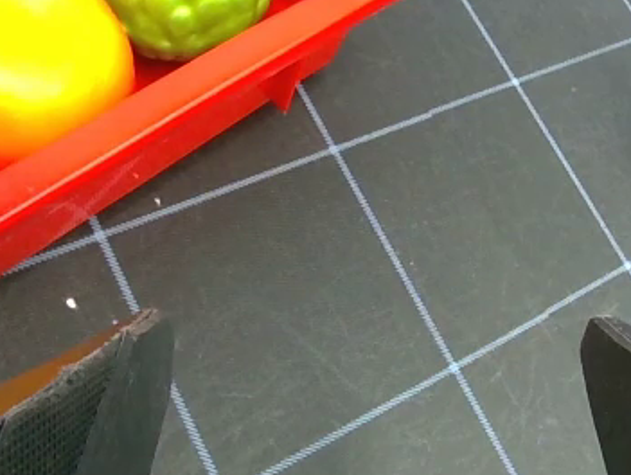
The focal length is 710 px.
Prompt: Distance to pixel [462, 357] exceeds distance to pixel [36, 436] by how much (inches)?
Response: 7.7

Prompt: Between pixel [299, 367] and pixel [47, 429], which is at greater depth?
Response: pixel [299, 367]

Prompt: What distance is pixel [8, 112] from the camera at (inches)?
Response: 8.9

Prompt: Figure out whether pixel [117, 414] or pixel [488, 459] is nearer the camera.
Response: pixel [117, 414]

Prompt: Please compute the straight-line distance between pixel [462, 357] and pixel [47, 429]. Use inches.
Response: 8.6

Prompt: how far is pixel [8, 112] from pixel [299, 367] in real life
Use inches.
Response: 5.3

